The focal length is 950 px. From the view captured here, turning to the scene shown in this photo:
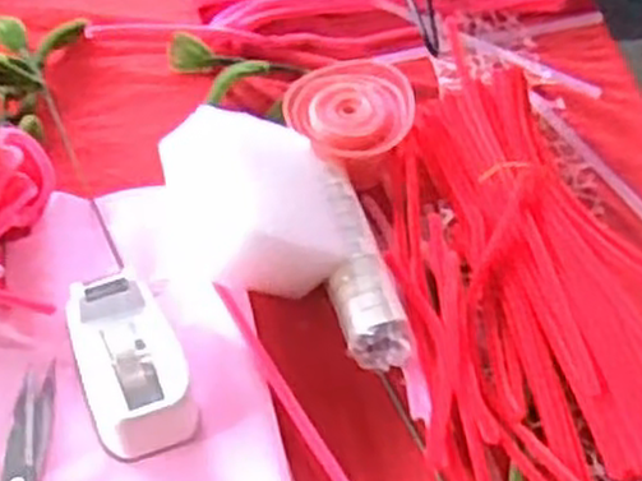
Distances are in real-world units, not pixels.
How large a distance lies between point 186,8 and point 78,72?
10.4cm

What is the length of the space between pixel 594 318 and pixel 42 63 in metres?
0.41

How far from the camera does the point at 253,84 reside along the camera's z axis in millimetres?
699

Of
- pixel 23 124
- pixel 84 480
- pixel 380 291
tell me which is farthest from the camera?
pixel 23 124

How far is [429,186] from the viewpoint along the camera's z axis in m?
0.64

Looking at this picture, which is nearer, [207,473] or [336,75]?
[207,473]

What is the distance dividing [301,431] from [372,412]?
0.05m

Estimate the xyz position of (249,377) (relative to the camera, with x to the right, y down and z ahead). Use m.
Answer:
(-0.040, 0.077, 0.536)

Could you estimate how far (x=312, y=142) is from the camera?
61.9 cm

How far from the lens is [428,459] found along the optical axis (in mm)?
531

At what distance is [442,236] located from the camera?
607 millimetres

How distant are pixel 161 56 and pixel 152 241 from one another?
164 mm

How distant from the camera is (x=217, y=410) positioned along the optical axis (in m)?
0.53

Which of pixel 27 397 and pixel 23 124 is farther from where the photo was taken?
pixel 23 124

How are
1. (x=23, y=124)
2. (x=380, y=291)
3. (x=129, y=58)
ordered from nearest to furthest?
(x=380, y=291), (x=23, y=124), (x=129, y=58)

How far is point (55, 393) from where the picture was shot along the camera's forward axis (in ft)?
1.76

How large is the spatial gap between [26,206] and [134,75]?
14.7 centimetres

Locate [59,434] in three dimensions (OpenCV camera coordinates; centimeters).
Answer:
(-14.3, 10.6, 51.9)

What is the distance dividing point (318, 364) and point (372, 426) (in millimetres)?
53

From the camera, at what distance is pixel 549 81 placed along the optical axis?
0.72 meters

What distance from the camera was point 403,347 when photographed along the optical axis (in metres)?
0.56

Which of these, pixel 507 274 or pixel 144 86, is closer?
pixel 507 274

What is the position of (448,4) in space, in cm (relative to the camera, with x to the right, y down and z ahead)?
(10.0, -18.3, 75.5)
